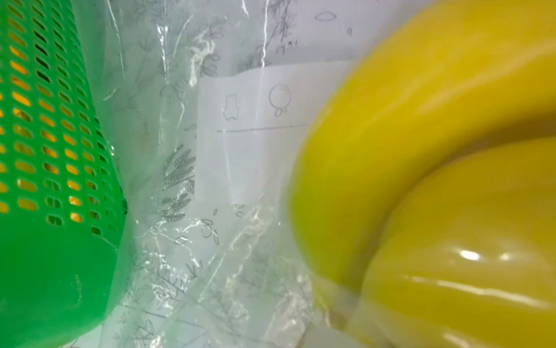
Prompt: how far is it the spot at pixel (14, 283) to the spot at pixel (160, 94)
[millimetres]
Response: 122

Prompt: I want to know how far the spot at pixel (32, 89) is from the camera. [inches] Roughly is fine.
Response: 5

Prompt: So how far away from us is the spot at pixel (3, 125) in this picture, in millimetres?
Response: 117

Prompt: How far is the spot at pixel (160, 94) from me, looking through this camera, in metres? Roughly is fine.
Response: 0.20

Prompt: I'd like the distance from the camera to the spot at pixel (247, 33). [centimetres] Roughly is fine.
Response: 19

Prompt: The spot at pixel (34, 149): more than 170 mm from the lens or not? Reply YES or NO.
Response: NO

